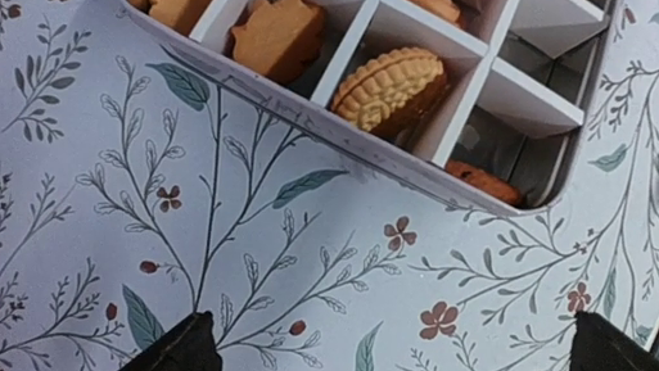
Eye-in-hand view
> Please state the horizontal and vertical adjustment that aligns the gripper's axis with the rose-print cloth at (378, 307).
0.7 cm left, 6.6 cm down
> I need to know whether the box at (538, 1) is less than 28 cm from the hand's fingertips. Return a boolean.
true
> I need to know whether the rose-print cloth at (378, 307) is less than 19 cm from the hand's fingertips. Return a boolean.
true
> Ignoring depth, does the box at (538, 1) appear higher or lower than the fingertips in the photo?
higher
